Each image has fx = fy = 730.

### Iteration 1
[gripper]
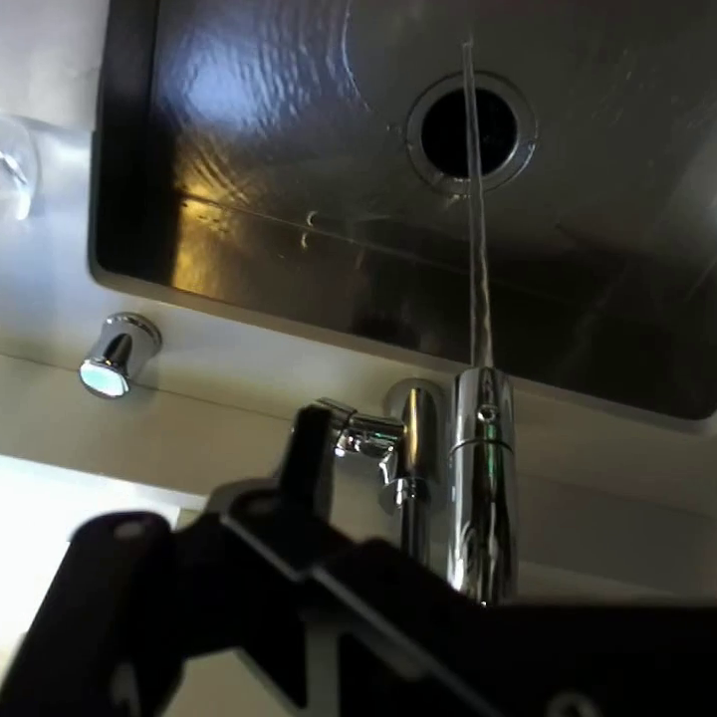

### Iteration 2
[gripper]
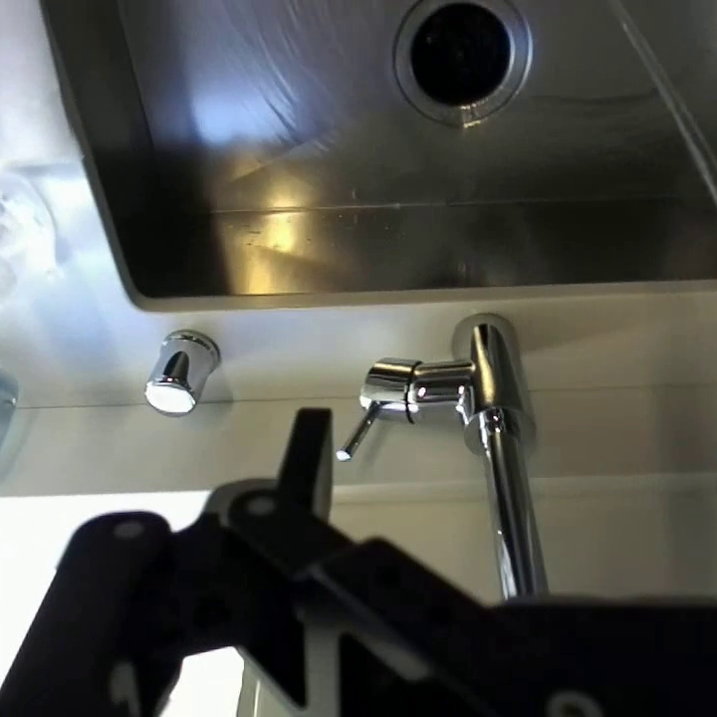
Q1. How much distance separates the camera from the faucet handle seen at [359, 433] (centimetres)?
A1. Around 53.4 cm

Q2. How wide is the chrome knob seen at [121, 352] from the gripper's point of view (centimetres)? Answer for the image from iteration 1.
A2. Around 3.9 cm

